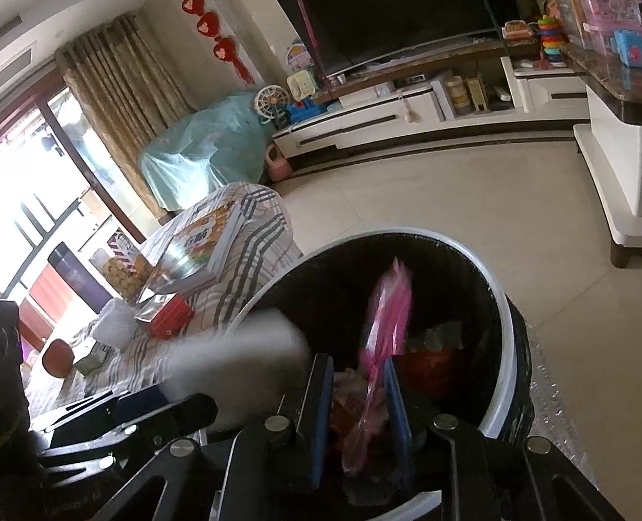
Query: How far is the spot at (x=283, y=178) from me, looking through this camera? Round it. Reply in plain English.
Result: About 215 cm.
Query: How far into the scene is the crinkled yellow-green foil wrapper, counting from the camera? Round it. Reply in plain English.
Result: I don't see the crinkled yellow-green foil wrapper anywhere in the frame.
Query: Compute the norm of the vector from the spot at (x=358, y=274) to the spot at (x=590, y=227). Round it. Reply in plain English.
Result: Estimated: 87 cm.
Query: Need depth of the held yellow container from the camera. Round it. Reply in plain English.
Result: The camera can't see the held yellow container from here.
